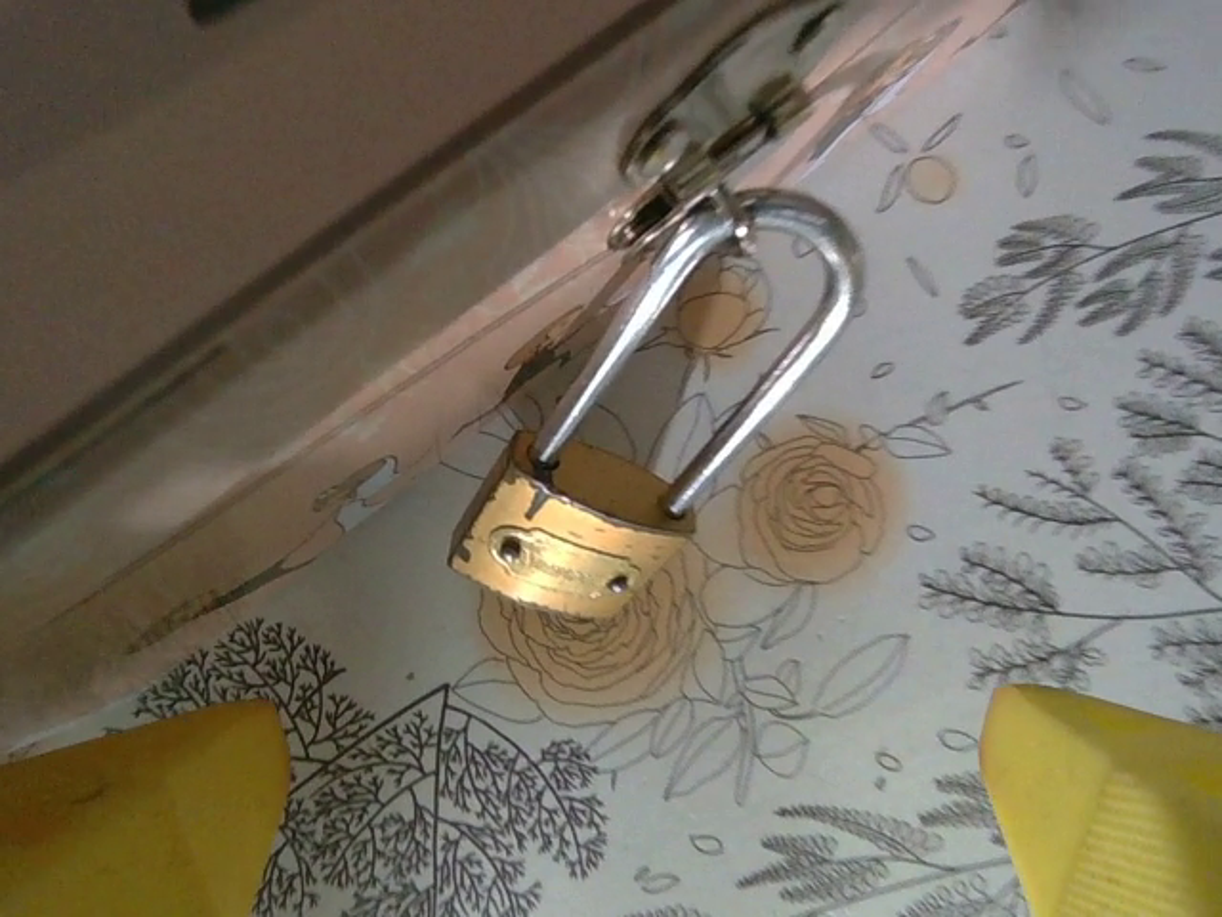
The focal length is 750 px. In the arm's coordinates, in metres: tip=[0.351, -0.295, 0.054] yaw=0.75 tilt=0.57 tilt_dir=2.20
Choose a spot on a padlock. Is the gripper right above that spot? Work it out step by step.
Padlock: at (569, 526)
Where the gripper would land: (615, 682)
Error right in the image ≈ -0.007 m
Error up in the image ≈ 0.026 m
Image right, in the arm's axes = (cos(yaw), sin(yaw)) = (cos(0.75), sin(0.75)) = (0.732, 0.682)
Image up, in the arm's axes = (-sin(yaw), cos(yaw)) = (-0.682, 0.732)
Move = error right × image right + error up × image up = -0.007 × (0.732, 0.682) + 0.026 × (-0.682, 0.732) = (-0.023, 0.014) m
New position = tip + move = (0.351, -0.295) + (-0.023, 0.014) = (0.328, -0.281) m
Distance to move = √((-0.023)² + 0.014²) = 0.027 m
Lined up (within 0.02 m)? 0.027 ≥ 0.02, so no
